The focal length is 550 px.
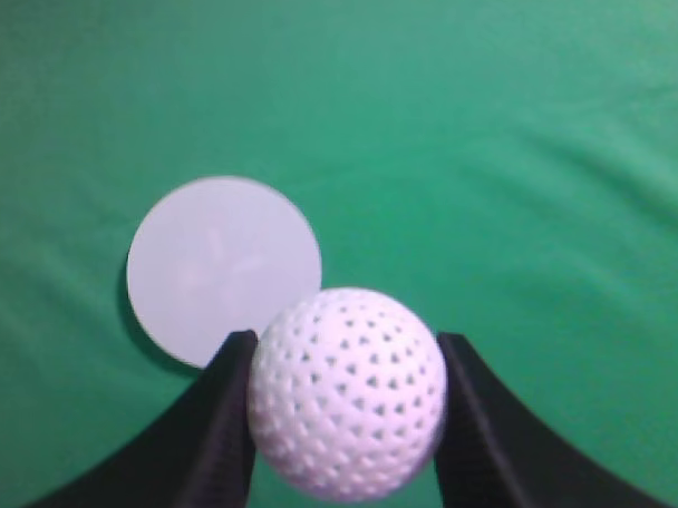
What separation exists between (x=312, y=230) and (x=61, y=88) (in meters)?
0.21

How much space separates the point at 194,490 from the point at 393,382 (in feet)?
0.13

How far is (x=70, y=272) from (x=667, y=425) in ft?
1.19

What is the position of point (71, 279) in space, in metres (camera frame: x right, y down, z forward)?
(-0.177, 0.016, 0.368)

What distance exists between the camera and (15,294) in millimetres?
378

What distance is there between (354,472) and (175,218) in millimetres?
271

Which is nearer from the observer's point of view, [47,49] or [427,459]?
[427,459]

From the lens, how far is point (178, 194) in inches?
13.26

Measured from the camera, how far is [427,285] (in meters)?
0.31

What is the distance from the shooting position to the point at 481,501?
0.267ft

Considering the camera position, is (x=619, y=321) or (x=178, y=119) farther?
(x=178, y=119)

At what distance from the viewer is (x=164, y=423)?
0.270ft

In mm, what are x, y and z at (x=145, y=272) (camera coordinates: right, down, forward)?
(-119, 11, 339)

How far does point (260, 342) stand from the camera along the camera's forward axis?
0.11 meters

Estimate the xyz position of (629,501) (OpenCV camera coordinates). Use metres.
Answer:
(0.034, 0.029, 0.065)

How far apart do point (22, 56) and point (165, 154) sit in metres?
0.14

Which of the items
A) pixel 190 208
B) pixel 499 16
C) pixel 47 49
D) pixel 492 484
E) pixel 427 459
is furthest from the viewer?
pixel 47 49

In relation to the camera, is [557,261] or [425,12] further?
[425,12]

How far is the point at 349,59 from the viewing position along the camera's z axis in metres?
0.33

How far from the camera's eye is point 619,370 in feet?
0.94

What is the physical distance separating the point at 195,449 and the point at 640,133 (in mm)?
291

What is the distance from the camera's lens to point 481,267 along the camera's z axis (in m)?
0.30

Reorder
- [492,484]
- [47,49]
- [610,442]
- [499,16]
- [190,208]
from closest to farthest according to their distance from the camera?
[492,484] → [610,442] → [499,16] → [190,208] → [47,49]
